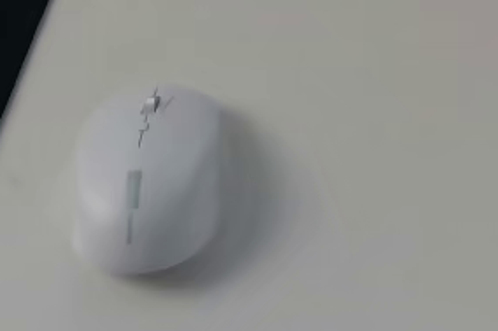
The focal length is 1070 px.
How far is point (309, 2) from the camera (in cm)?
51.0
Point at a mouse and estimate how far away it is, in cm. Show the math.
Position in the image: (149, 147)
Edges: (147, 90), (147, 272)
Apparent span = 272 - 90 = 182 px
True span ≈ 7.4 cm
Distance = focal length × true span / apparent span = 1070 × 7.4 / 182 = 43.5 cm
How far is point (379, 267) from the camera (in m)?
0.416
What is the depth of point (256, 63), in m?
0.486
